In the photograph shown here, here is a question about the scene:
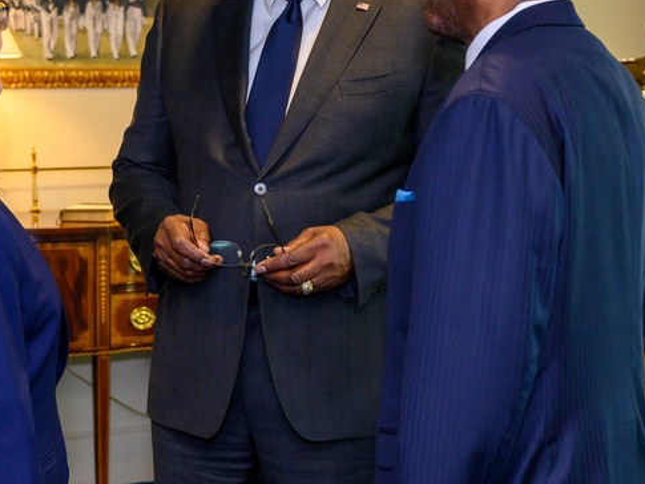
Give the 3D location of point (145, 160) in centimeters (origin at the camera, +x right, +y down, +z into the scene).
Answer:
(-37, -17, 280)

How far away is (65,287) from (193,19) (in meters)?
2.31

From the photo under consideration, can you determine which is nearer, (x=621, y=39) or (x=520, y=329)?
(x=520, y=329)

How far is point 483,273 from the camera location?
164cm

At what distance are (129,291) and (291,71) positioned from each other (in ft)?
8.14

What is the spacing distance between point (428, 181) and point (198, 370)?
0.98 metres

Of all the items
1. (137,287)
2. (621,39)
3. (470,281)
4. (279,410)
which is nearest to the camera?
(470,281)

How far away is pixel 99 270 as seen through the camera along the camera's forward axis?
16.0 feet

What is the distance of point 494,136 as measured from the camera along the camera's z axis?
165 centimetres

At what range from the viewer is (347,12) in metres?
2.62

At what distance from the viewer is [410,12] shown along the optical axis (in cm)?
266

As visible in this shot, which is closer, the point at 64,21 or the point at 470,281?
the point at 470,281

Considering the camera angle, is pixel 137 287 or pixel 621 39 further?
pixel 621 39

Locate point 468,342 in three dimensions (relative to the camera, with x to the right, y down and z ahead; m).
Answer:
(0.18, 0.12, 1.65)

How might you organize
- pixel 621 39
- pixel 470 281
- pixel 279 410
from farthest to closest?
pixel 621 39
pixel 279 410
pixel 470 281

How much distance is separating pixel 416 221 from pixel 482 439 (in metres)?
0.29

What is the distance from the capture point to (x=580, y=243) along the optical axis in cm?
170

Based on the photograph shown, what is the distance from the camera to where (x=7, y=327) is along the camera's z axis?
1773mm

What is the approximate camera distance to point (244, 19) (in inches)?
106

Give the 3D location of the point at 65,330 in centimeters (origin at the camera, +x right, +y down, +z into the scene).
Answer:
(-38, 13, 196)

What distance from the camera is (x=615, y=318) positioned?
1.76m

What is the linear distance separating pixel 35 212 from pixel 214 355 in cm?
275

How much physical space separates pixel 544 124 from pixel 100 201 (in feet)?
12.6
